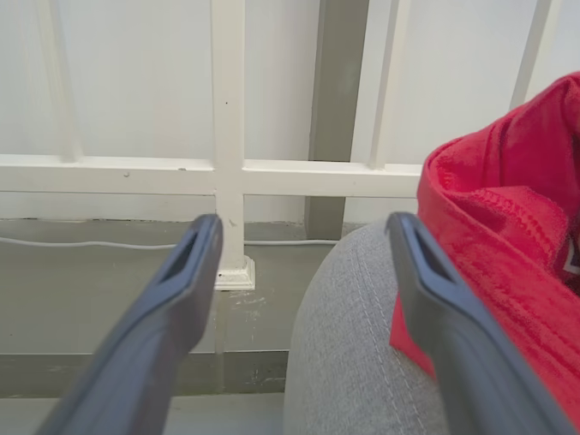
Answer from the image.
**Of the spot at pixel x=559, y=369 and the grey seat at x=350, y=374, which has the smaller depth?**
The spot at pixel x=559, y=369.

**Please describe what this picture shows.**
The picture shows two dark gripper fingers in front of a rounded grey upholstered object with red fabric on it, with a white railing and a pale cable behind.

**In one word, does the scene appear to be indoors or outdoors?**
Indoors

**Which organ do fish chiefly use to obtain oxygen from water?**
Fish chiefly use their gills to obtain oxygen from water.

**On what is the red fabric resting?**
The red fabric is resting on the rounded grey upholstered object.

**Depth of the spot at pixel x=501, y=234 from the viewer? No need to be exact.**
0.13 meters.

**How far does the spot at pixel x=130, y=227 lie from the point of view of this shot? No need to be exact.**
0.78 meters.

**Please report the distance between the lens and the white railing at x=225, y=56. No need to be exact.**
0.50 meters.

